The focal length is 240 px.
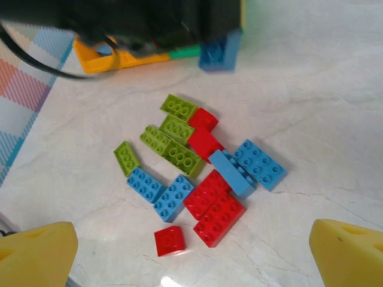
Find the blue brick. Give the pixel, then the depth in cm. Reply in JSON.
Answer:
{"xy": [220, 51], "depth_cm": 20.6}

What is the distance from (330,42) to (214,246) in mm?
311

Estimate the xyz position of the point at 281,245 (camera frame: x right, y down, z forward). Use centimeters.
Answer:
(10.4, 11.3, 26.2)

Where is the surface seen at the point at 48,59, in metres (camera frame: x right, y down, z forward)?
(-0.422, -0.258, 0.702)

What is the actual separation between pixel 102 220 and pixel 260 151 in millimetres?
287

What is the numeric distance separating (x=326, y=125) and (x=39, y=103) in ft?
2.474

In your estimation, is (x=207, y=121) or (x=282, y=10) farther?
(x=282, y=10)

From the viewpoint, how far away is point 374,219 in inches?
9.12

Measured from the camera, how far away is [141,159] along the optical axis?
0.406 metres

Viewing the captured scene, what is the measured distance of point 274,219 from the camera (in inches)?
10.78

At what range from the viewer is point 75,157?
49.7 cm

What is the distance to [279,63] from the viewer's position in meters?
0.343

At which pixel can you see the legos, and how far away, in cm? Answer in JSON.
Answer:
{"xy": [209, 188], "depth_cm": 30.7}

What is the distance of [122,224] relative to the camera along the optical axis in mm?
376

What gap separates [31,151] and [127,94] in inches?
12.63

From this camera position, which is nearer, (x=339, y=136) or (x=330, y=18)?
(x=339, y=136)

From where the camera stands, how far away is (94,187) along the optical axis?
0.438 m

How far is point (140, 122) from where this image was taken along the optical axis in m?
0.439

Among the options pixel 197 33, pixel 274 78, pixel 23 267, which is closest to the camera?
pixel 23 267
